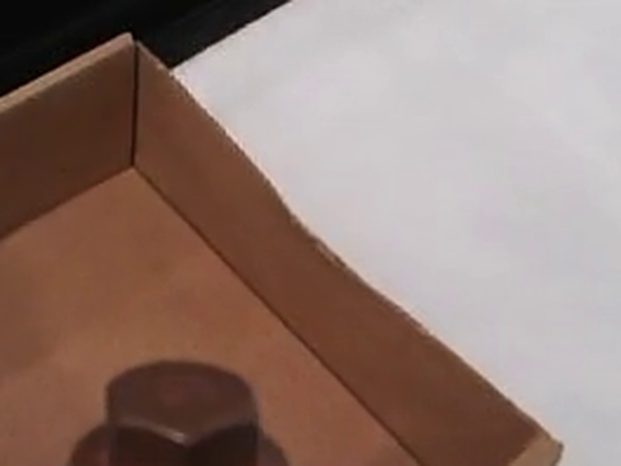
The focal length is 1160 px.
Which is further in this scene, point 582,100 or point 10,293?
point 582,100

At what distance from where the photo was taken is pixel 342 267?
26.9 cm

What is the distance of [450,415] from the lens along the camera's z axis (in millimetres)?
272

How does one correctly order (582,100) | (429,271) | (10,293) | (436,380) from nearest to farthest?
(436,380)
(10,293)
(429,271)
(582,100)

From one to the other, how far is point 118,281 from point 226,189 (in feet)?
0.132

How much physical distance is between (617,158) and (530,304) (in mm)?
63

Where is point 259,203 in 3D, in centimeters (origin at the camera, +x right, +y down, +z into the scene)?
(-1.2, -0.7, 28.3)

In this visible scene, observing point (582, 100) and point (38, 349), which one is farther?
point (582, 100)

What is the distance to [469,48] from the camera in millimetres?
379

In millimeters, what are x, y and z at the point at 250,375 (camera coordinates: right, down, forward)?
(-15, 37, 298)

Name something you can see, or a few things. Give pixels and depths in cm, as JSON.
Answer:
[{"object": "held bolt", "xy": [165, 450], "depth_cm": 9.7}, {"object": "cardboard box", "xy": [323, 300], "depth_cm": 28.5}]

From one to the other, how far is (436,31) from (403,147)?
50mm

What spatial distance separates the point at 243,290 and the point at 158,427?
0.702 ft

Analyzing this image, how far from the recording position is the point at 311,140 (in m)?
0.346

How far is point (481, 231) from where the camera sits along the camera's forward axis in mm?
338

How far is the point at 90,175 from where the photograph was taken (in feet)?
1.028

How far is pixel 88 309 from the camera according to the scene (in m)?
0.299

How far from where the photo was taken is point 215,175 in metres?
0.294
